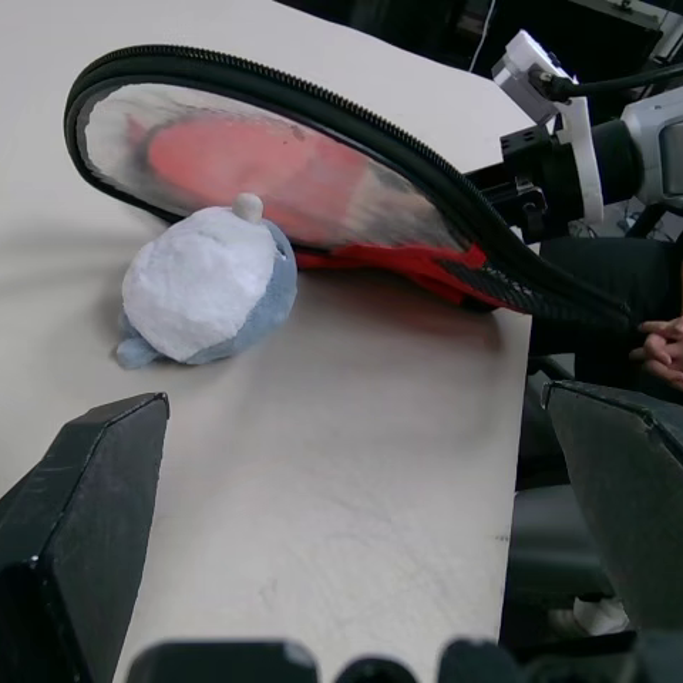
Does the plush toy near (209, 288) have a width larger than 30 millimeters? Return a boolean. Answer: true
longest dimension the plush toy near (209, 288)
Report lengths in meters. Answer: 0.083 meters
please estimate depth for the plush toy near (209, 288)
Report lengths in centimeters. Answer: 21.4 centimeters
